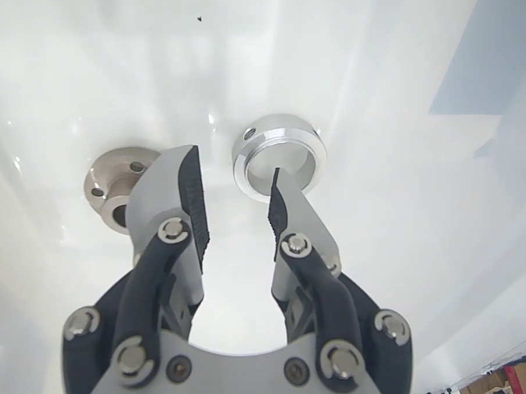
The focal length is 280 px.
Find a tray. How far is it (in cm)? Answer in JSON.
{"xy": [49, 40], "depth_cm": 11.2}
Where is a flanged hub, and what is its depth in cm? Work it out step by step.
Location: (108, 186)
Endpoints: (101, 217), (130, 146)
Size in pixels = √((130 - 101)² + (217 - 146)²) = 77 px
Physical size ≈ 4.0 cm
Depth = focal length × physical size / size in pixels = 280 × 4.0 / 77 = 14.5 cm
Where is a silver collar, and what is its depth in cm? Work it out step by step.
Location: (280, 126)
Endpoints: (232, 166), (325, 146)
Size in pixels = √((325 - 232)² + (166 - 146)²) = 95 px
Physical size ≈ 4.8 cm
Depth = focal length × physical size / size in pixels = 280 × 4.8 / 95 = 14.1 cm
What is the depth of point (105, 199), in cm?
14.2
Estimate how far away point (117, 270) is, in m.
0.210
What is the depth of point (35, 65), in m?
0.117
